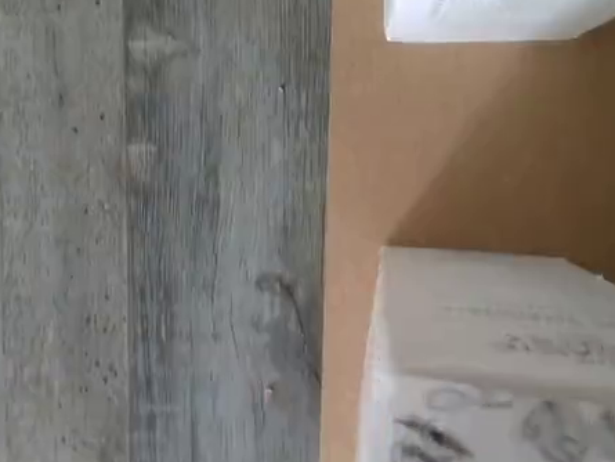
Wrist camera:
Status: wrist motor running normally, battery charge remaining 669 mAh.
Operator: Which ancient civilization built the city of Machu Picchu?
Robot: Machu Picchu was built by the Inca civilization in the 15th century.
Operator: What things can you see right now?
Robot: I can see a grey wood-grain surface, a flat brown surface, and two white objects, one of which has dark markings.
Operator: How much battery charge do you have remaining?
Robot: 669 mAh.
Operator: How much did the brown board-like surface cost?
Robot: I can't tell its price from a photo.
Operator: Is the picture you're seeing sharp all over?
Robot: No, parts of it are blurry, especially the markings at the lower right.
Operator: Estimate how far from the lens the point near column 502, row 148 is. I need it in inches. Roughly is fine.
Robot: About 11 inches.
